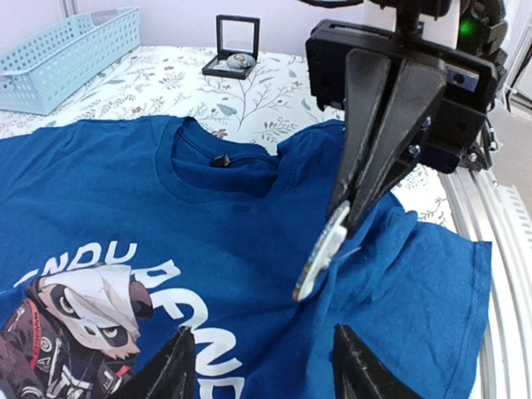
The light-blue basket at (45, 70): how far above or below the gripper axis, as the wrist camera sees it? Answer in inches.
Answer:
4.8 inches up
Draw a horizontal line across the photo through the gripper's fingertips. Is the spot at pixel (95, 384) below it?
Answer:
yes
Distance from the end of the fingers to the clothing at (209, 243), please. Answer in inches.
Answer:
5.0 inches
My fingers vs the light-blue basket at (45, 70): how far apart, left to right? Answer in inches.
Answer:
11.9 inches to the left
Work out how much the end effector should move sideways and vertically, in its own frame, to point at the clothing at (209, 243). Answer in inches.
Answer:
1.6 inches to the left and 1.5 inches down
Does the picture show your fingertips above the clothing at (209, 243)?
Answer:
no
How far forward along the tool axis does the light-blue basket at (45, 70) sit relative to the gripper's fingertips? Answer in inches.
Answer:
10.6 inches
